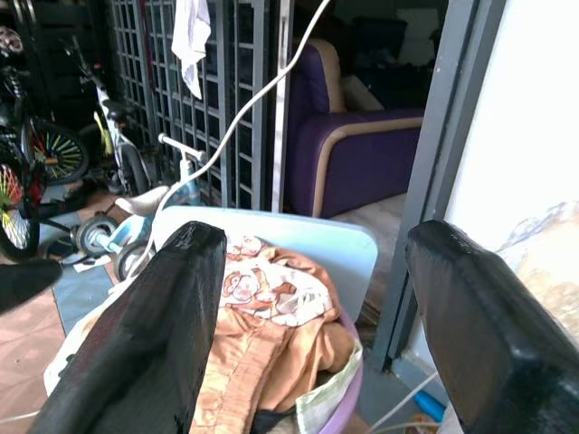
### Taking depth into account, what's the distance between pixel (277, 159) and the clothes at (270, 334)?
Around 1.08 meters.

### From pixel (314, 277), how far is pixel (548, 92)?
Looks like 0.53 meters.

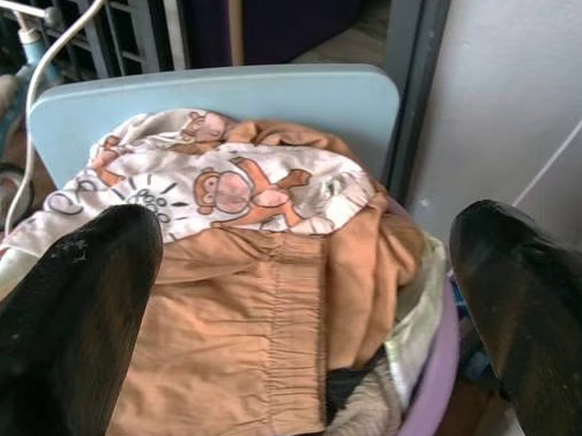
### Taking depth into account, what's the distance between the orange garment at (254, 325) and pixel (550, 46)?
Around 0.64 meters.

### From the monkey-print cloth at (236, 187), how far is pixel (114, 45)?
Looks like 1.05 meters.

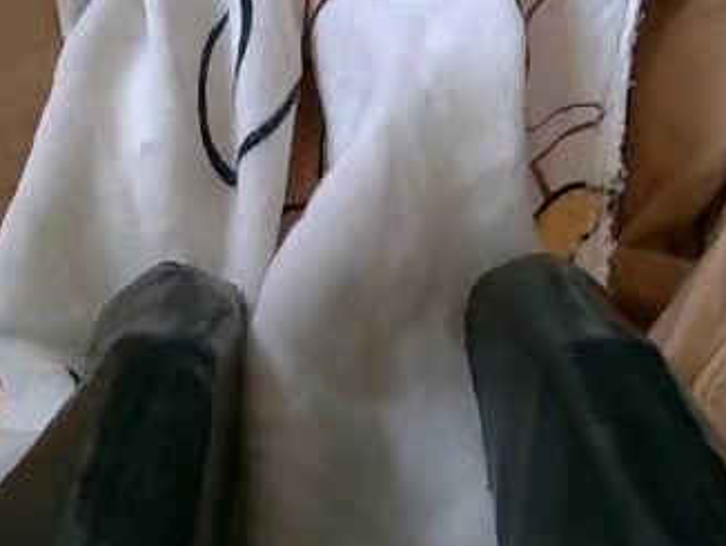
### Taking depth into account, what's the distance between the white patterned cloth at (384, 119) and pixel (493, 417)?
Around 0.03 meters.

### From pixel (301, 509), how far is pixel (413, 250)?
Looks like 0.03 meters.

